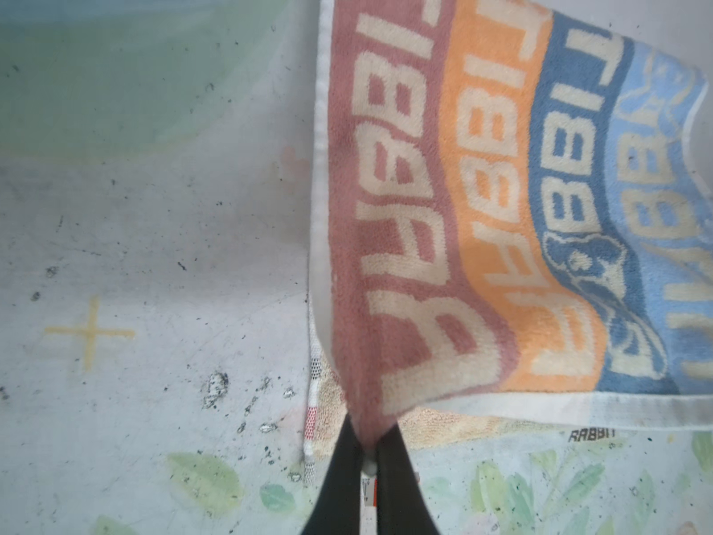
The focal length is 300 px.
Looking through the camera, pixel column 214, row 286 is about 0.154 m away.
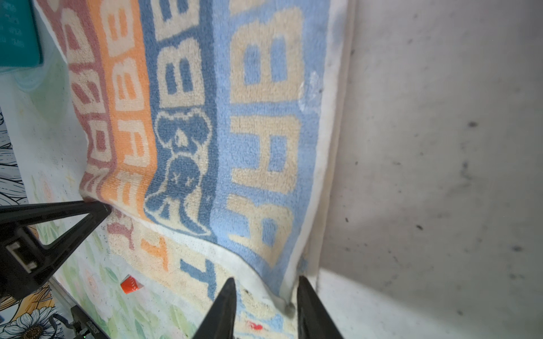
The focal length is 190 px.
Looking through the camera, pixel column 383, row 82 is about 0.075 m away.
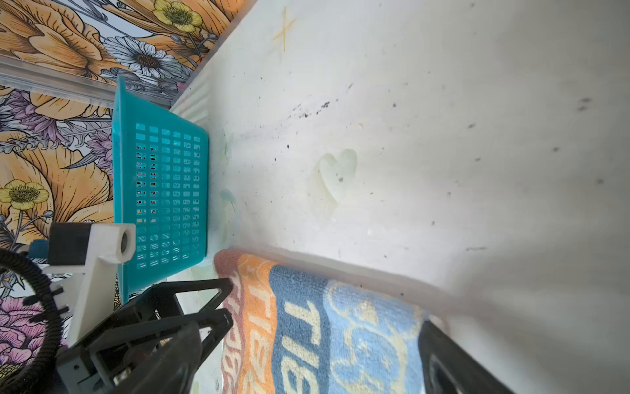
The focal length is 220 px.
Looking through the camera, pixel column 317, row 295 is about 0.151 m away.
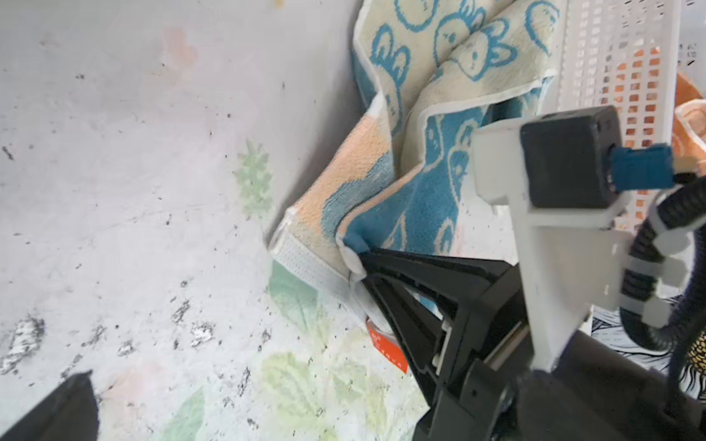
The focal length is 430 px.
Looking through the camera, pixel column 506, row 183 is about 0.172 m away.
